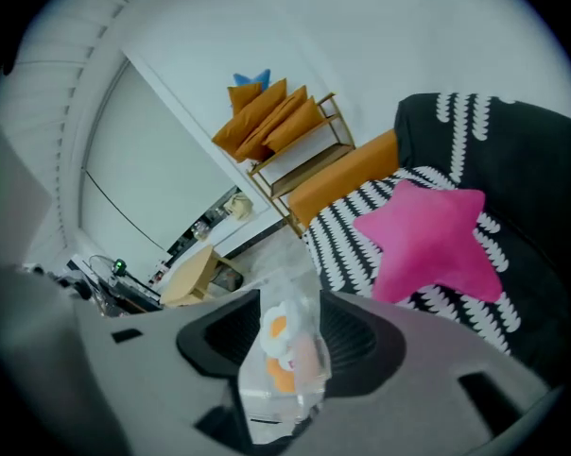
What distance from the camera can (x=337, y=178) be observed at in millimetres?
524

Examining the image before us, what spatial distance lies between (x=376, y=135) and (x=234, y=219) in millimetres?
1465

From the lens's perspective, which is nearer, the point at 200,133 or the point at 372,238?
the point at 372,238

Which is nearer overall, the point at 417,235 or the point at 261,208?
the point at 417,235

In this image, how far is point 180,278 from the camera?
1088 millimetres

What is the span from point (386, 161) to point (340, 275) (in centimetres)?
48.7

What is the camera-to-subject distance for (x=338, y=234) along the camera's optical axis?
0.50 metres

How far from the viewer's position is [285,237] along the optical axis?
1349 mm

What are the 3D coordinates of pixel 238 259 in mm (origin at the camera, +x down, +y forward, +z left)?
(371, 1628, 552)

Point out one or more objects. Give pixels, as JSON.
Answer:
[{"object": "bin", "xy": [267, 409]}, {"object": "star", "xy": [427, 238]}]

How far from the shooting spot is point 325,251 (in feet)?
1.65

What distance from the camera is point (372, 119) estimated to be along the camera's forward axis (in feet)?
2.11

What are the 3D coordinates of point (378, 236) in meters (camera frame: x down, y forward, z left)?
(0.022, 0.296, -0.216)

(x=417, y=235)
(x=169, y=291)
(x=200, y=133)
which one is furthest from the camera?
(x=169, y=291)

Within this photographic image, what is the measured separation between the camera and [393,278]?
0.711 feet

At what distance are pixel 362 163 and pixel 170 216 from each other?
6.628 feet

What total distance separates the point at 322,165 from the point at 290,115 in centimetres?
37.1

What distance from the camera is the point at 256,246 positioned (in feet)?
5.12
